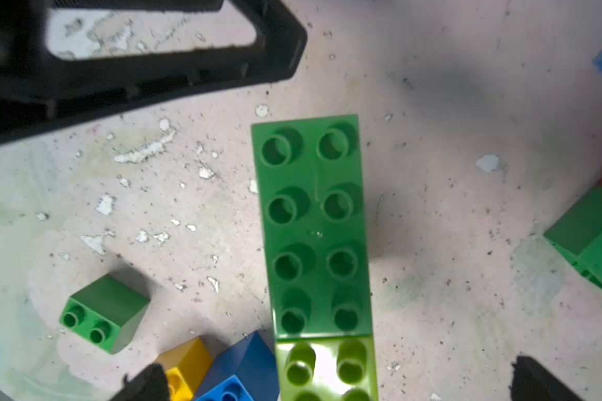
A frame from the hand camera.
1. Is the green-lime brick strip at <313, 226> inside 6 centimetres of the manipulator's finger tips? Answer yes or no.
Yes
